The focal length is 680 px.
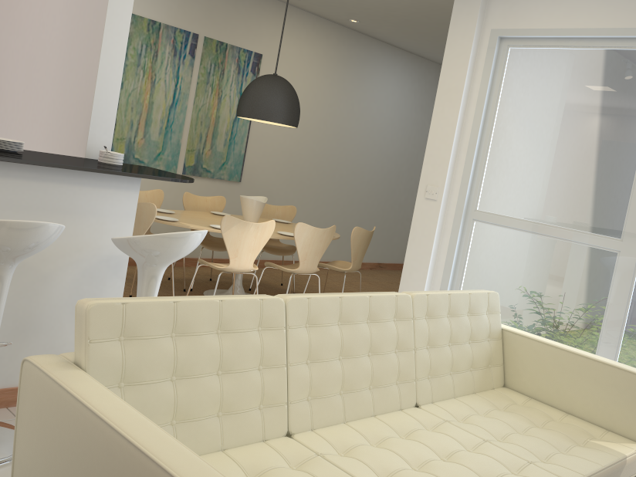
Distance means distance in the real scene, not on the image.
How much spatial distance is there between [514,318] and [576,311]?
49 centimetres

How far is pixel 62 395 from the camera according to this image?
5.93 ft

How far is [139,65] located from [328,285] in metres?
3.30

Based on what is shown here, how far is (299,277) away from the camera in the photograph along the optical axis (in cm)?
836

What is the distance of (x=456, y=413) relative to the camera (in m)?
3.08

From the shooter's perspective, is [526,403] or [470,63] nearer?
[526,403]

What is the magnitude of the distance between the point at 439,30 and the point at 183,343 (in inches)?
264

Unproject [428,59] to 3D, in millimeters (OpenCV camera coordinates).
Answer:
(1637, -2654, 10035)

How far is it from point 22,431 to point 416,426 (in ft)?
5.01

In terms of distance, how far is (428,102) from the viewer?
404 inches

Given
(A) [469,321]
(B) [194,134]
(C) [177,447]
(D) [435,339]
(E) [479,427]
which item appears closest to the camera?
(C) [177,447]

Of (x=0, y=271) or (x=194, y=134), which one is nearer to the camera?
(x=0, y=271)

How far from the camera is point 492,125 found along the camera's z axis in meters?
5.42

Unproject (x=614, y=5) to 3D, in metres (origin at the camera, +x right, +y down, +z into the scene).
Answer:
(2.07, -1.63, 4.73)

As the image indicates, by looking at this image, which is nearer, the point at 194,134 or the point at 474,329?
the point at 474,329

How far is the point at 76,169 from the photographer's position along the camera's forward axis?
10.6 feet

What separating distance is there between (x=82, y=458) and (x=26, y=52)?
375 cm

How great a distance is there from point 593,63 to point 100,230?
142 inches

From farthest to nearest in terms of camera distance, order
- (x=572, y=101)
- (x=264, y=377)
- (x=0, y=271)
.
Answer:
1. (x=572, y=101)
2. (x=0, y=271)
3. (x=264, y=377)

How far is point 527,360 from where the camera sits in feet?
11.6

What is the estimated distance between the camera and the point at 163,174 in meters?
3.75

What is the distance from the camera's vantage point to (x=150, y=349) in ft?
6.88

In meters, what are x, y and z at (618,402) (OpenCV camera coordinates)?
(1.40, 0.76, 3.21)
